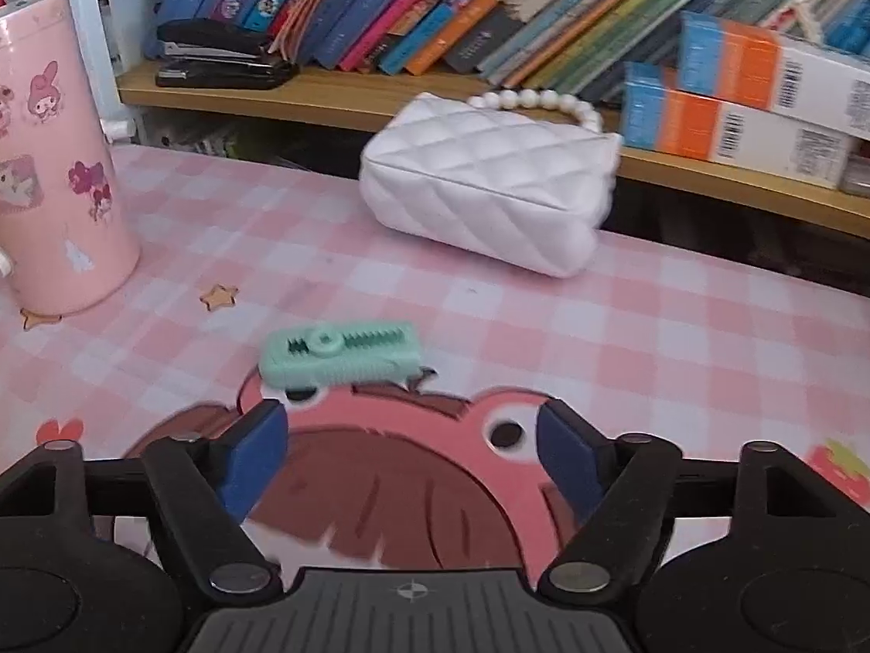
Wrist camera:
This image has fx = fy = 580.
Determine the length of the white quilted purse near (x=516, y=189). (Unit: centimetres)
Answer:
12.3 cm.
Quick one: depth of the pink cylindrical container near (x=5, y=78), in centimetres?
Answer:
20.2 cm.
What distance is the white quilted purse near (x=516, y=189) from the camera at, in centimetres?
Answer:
25.9 cm.
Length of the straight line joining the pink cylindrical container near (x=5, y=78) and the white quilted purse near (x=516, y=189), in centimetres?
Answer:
24.2 cm.
